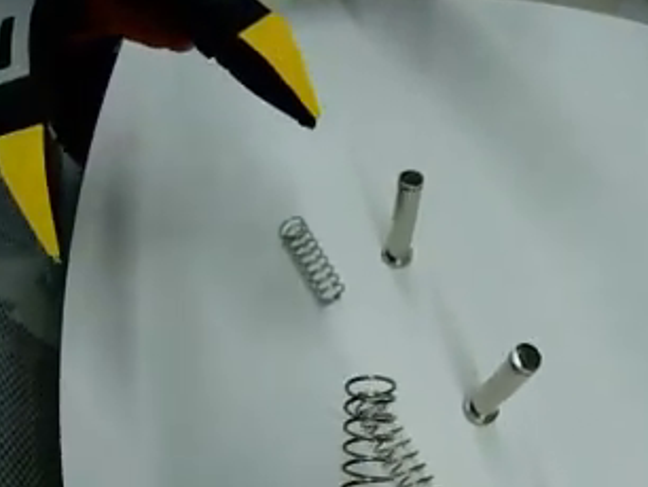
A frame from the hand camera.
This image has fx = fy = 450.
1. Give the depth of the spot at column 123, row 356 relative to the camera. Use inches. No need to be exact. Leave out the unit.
8
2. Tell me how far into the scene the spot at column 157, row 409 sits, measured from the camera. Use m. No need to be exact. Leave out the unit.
0.19
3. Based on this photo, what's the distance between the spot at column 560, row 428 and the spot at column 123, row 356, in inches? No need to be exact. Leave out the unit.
9
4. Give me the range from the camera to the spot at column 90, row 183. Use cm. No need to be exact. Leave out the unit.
29
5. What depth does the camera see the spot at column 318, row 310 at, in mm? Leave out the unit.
222
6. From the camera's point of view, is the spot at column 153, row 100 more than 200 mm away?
yes
